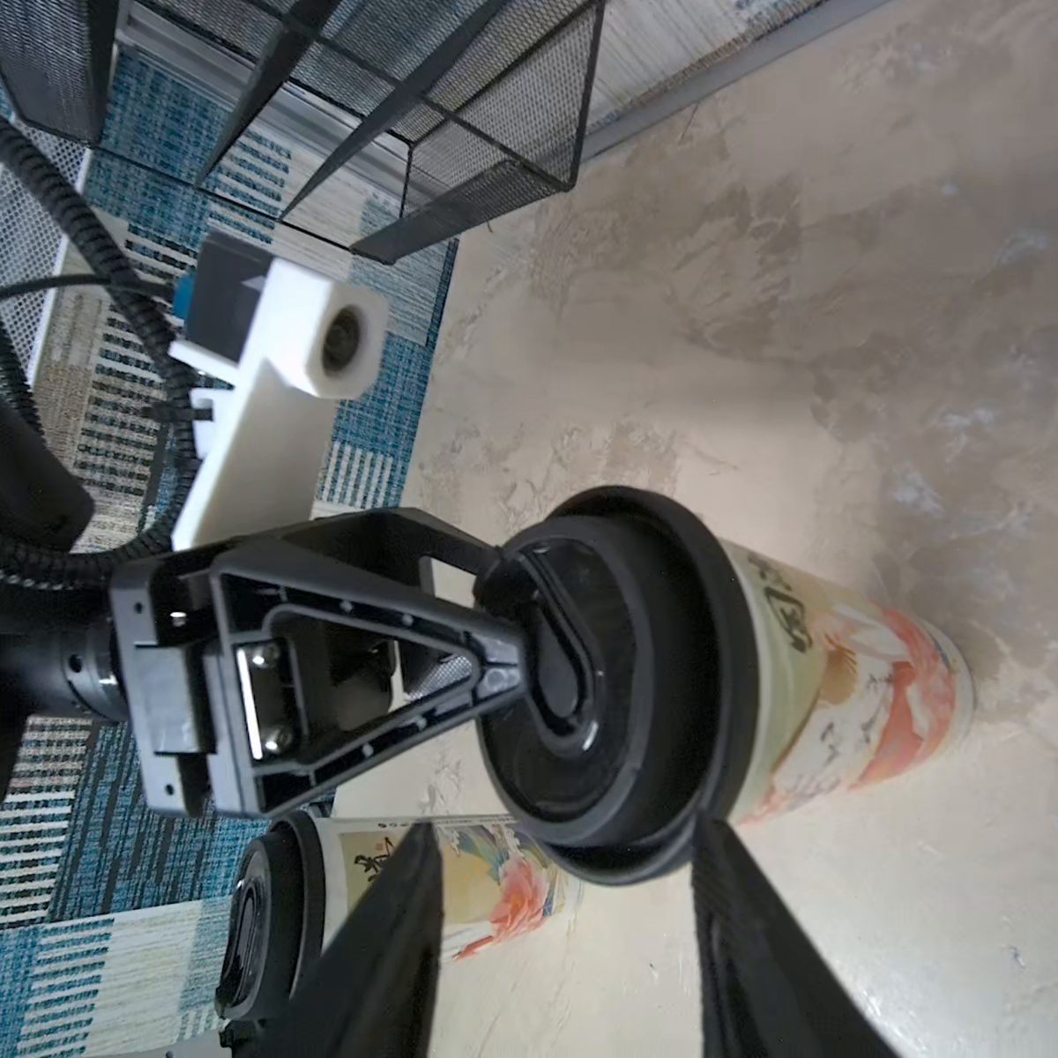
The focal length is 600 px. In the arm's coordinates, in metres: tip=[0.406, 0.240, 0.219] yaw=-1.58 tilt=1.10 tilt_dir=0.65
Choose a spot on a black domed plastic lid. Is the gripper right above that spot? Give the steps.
Black domed plastic lid: pixel (599, 758)
Where the gripper would land: (1007, 795)
Offset right in the picture: about -0.023 m
Offset up in the picture: about 0.014 m
Picture right, in the arm's axes = (cos(yaw), sin(yaw)) = (cos(-1.58), sin(-1.58)) = (-0.009, -1.000)
Picture up, in the arm's axes = (-sin(yaw), cos(yaw)) = (1.000, -0.009)
Move = offset right * picture right + offset up * picture up = -0.023 * (-0.009, -1.000) + 0.014 * (1.000, -0.009) = (0.014, 0.023) m
Target = tip + move = (0.406, 0.240) + (0.014, 0.023) = (0.420, 0.263) m
Distance to move = sqrt(0.014^2 + 0.023^2) = 0.027 m
Lined up (within 0.02 m)? 0.027 >= 0.02, so no
